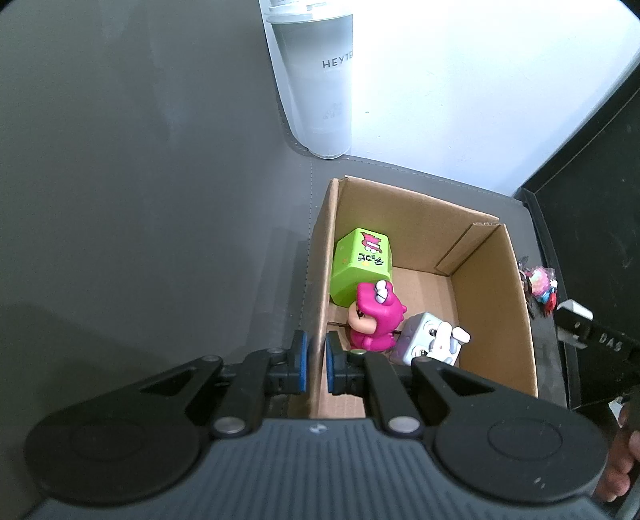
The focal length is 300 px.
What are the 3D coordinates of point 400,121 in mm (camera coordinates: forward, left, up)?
(336, -92, 186)

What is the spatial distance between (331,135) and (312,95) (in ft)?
0.199

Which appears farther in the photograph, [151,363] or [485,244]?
[485,244]

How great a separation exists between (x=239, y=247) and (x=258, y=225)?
0.131 feet

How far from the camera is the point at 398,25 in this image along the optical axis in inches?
8.92

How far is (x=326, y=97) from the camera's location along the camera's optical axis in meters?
0.272

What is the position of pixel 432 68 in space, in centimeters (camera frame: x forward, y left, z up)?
(26.6, -11.9, 22.7)

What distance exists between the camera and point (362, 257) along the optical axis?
21.0 cm

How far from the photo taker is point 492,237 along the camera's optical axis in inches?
8.87

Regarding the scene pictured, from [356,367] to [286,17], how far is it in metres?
0.269

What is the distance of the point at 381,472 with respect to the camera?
0.152ft

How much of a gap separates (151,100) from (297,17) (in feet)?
0.550

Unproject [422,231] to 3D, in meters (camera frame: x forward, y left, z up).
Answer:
(0.235, -0.078, 0.031)

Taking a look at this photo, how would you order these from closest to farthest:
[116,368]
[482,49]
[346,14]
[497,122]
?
[116,368]
[346,14]
[482,49]
[497,122]

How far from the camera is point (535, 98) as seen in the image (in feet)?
0.853

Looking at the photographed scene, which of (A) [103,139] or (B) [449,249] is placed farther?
(B) [449,249]

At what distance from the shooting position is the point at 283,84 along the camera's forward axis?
0.270m

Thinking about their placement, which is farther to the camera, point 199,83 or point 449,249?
point 449,249

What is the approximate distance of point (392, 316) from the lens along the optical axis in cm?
19.2

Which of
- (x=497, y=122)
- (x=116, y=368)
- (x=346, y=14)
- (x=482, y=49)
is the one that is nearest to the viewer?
(x=116, y=368)

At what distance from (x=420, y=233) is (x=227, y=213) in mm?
152

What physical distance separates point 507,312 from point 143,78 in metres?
0.267

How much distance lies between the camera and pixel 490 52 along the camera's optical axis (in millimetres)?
230
